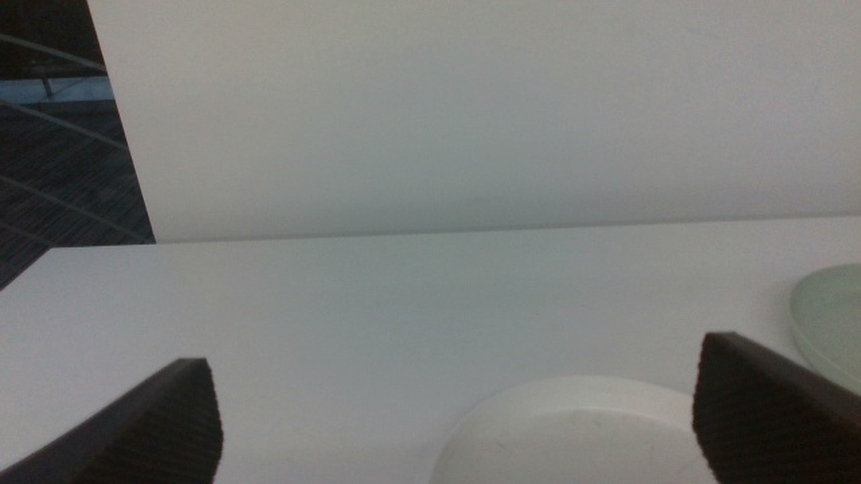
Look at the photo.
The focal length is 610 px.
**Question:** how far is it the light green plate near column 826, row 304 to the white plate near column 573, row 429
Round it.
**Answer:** ~25 cm

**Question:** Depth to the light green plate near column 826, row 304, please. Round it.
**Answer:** ~46 cm

